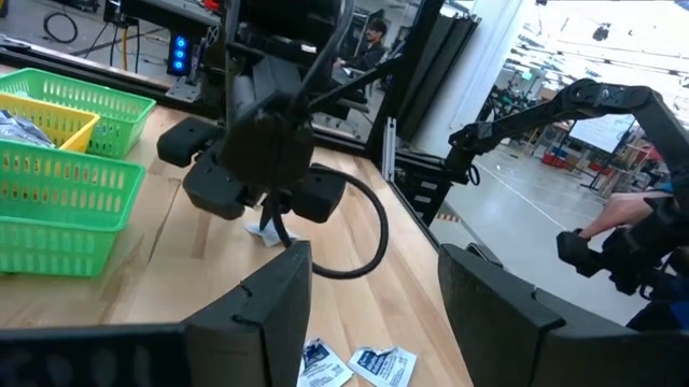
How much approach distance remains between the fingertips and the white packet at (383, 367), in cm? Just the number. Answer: 13.0
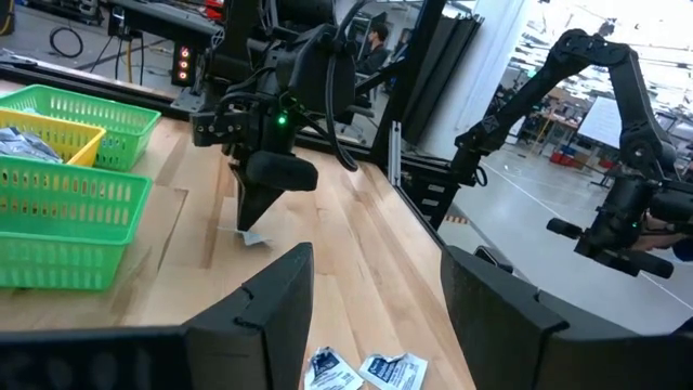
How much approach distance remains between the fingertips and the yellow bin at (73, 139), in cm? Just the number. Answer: 30.3
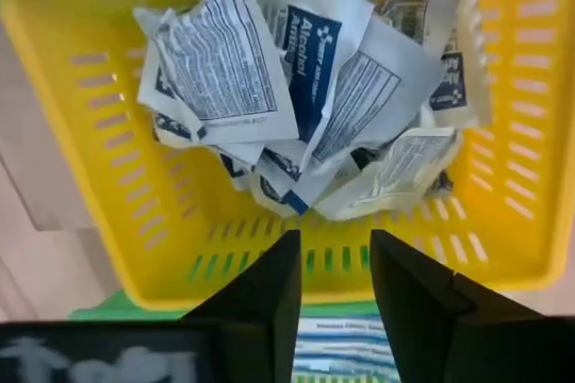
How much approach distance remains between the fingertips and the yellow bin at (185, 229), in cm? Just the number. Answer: 4.5
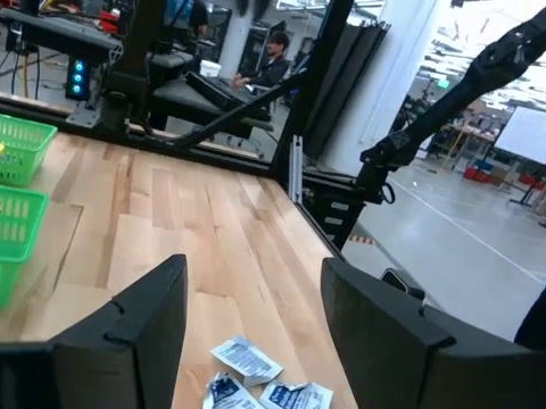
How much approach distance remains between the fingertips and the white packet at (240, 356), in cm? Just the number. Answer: 15.6
